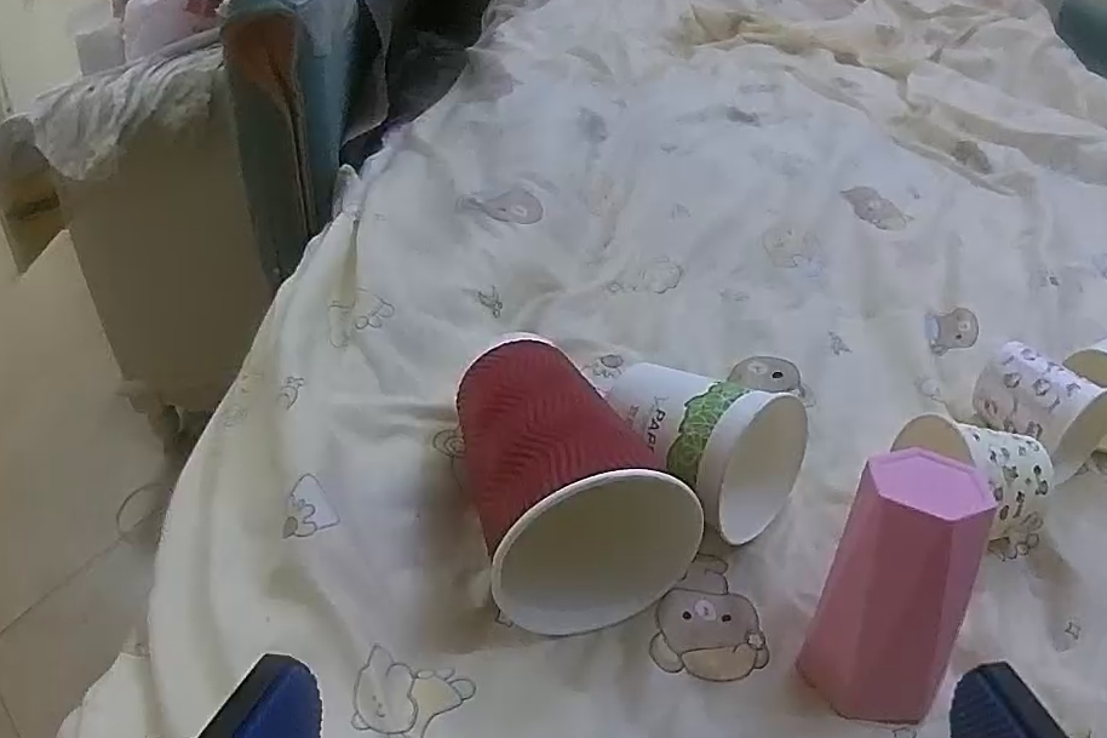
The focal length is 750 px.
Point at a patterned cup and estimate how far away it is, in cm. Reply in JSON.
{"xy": [733, 442], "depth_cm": 30.4}
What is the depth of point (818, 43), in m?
1.074
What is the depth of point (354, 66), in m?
0.579
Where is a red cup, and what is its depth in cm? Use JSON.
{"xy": [584, 530], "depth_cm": 27.5}
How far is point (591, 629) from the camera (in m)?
0.300
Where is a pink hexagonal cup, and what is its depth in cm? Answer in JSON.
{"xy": [907, 562], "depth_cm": 24.7}
